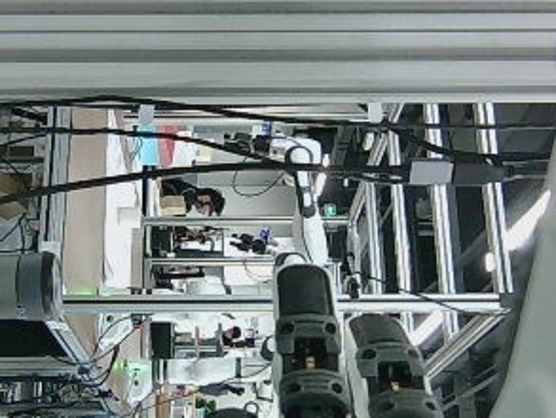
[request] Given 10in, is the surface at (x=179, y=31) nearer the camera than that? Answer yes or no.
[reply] No.
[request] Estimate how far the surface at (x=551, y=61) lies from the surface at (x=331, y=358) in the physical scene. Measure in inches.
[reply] 13.0
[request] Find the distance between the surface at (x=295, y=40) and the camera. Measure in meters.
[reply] 0.497
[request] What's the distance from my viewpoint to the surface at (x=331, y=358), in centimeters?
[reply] 23.0
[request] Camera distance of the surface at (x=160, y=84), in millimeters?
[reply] 489
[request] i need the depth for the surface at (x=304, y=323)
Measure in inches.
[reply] 9.3
